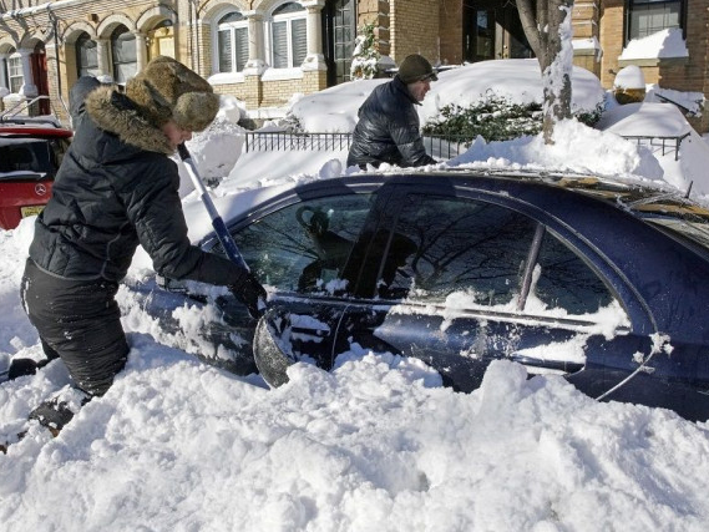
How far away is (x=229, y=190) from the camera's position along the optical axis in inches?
276

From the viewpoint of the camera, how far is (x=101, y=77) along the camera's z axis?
21.6 meters

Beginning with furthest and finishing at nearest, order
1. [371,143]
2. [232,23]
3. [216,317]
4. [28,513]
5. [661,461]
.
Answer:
1. [232,23]
2. [371,143]
3. [216,317]
4. [28,513]
5. [661,461]

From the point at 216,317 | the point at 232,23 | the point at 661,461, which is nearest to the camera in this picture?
the point at 661,461

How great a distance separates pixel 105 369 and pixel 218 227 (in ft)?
2.65

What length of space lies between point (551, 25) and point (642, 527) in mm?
8297

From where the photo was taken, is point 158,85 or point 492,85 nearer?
point 158,85

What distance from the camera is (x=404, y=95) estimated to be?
550 cm

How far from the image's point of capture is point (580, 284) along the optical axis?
239 centimetres

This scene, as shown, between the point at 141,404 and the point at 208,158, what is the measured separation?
1023cm

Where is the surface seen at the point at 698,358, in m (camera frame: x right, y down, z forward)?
(1.06, 0.28, 2.14)

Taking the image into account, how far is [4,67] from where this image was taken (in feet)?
85.9

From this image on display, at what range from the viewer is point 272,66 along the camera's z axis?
745 inches

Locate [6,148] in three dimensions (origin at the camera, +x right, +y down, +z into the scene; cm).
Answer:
(-337, -113, 667)

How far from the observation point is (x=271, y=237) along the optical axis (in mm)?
3353

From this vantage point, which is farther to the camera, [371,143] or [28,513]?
[371,143]

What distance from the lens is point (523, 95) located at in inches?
450

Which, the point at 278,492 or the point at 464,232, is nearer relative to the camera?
the point at 278,492

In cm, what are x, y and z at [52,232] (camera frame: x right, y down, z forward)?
(-128, -14, 293)

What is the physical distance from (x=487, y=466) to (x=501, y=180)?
45.8 inches

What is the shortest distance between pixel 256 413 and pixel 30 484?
90 centimetres

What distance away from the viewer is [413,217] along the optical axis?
2.84m

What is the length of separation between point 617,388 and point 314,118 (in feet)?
37.2
